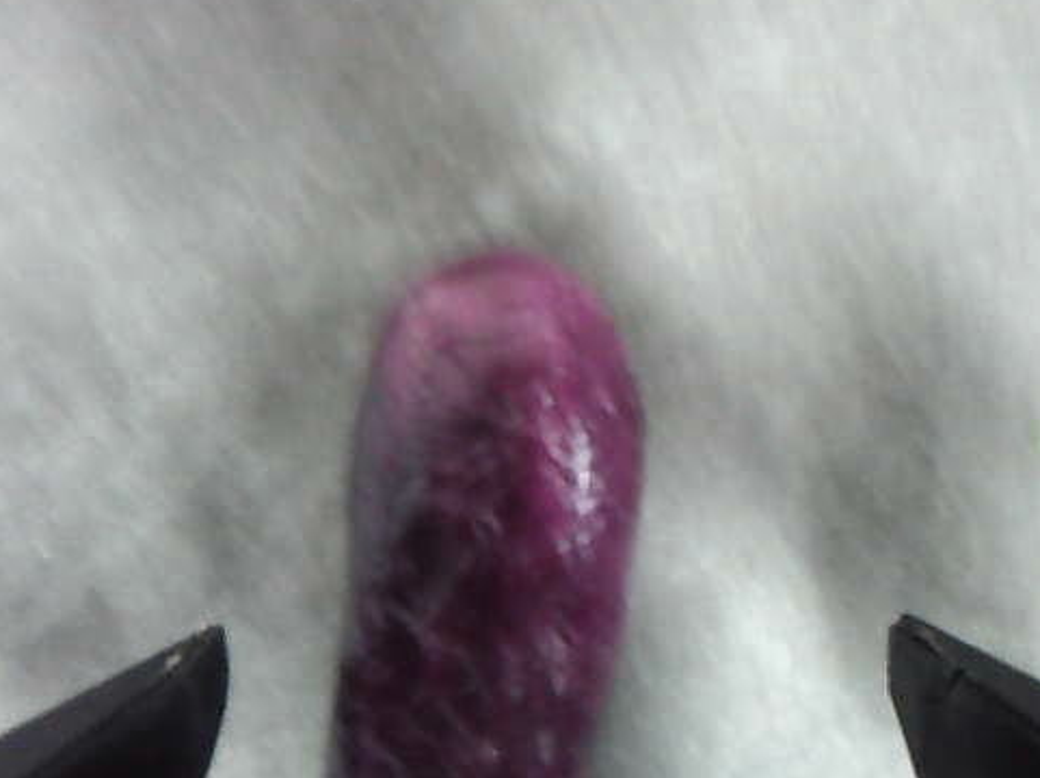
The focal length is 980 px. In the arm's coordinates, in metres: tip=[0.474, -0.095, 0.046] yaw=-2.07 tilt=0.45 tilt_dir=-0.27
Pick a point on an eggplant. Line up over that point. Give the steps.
Eggplant: at (494, 495)
Going straight down, the gripper lands at: (562, 651)
Offset right in the picture ~ -0.008 m
Offset up in the picture ~ 0.022 m
Picture right, in the arm's axes = (cos(yaw), sin(yaw)) = (cos(-2.07), sin(-2.07)) = (-0.479, -0.878)
Picture up, in the arm's axes = (-sin(yaw), cos(yaw)) = (0.878, -0.479)
Move = offset right * picture right + offset up * picture up = -0.008 * (-0.479, -0.878) + 0.022 * (0.878, -0.479) = (0.023, -0.004) m
Target = tip + move = (0.474, -0.095) + (0.023, -0.004) = (0.497, -0.099) m
Distance to move = sqrt(0.023**2 + (-0.004)**2) = 0.023 m
Lined up before the move (within 0.02 m)? 0.023 >= 0.02, so no
